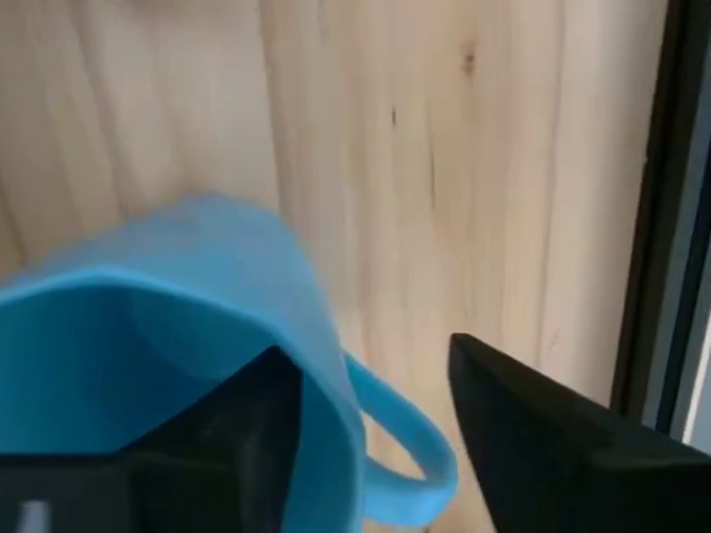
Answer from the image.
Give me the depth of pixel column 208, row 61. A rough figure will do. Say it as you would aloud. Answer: fifteen centimetres
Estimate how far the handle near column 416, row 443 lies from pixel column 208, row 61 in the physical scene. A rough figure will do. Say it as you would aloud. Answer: thirteen centimetres
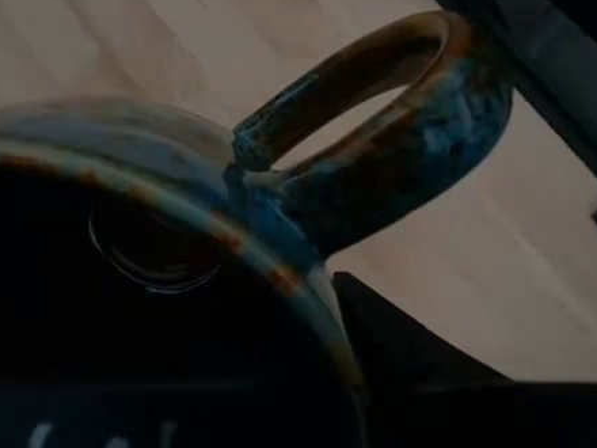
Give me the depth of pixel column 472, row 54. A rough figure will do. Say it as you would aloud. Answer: seven centimetres
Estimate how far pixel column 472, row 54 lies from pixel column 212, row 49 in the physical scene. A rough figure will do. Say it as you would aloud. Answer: twenty-eight centimetres
